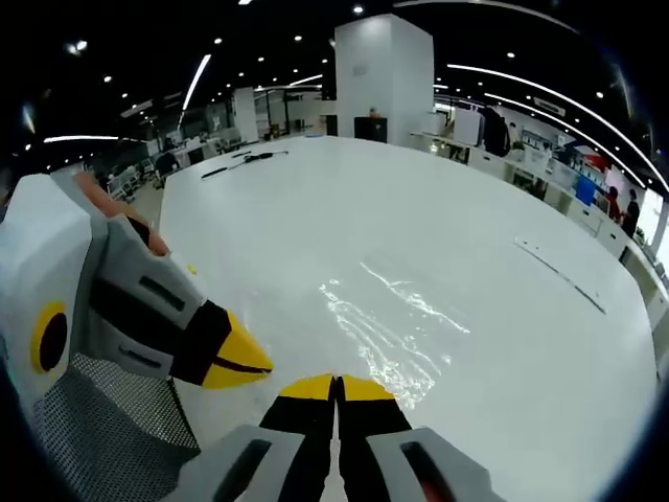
Give me the depth of the table at (314, 209). (Unit: meters) Return JSON. -> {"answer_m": 0.431}
Tell me the distance from the viewpoint to the shiny bag at (389, 329). (Unit: meters) Return JSON. -> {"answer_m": 0.217}
In three-dimensional space, how far apart are the shiny bag at (389, 329) and the table at (314, 209), in meters? Return JSON. -> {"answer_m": 0.295}
